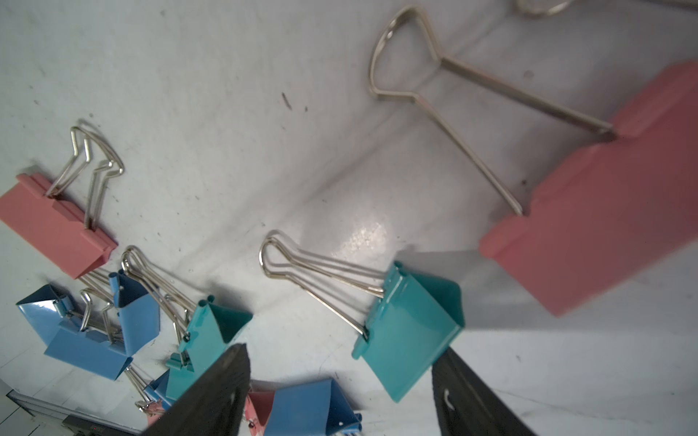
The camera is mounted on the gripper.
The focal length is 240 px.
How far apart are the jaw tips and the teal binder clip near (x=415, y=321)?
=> 0.032 m.
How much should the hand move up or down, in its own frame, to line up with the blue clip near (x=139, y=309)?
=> 0.022 m down.
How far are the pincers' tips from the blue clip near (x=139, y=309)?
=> 0.129 m.
